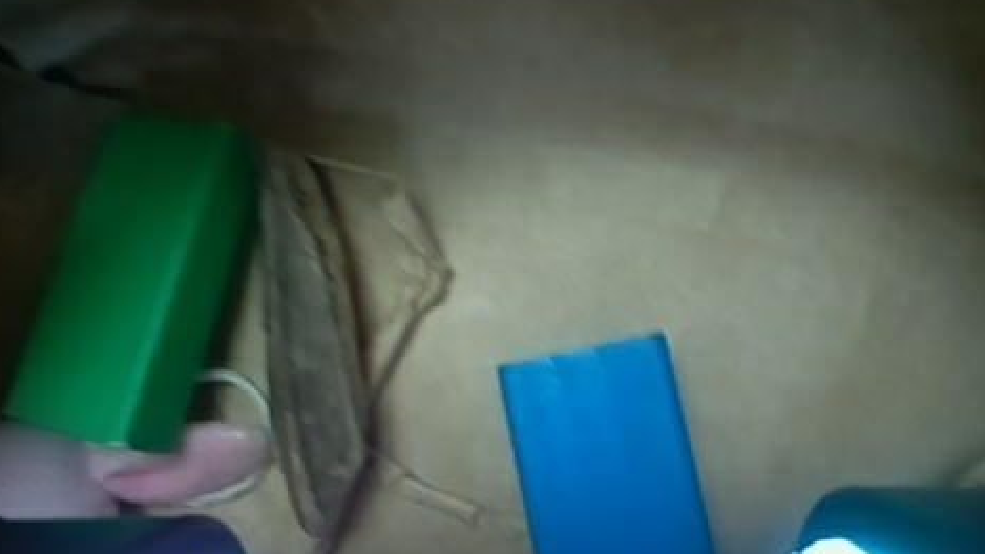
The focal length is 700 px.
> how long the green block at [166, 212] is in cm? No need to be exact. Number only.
6
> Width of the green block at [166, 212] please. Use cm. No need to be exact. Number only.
3
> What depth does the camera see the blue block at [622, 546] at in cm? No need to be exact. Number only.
11
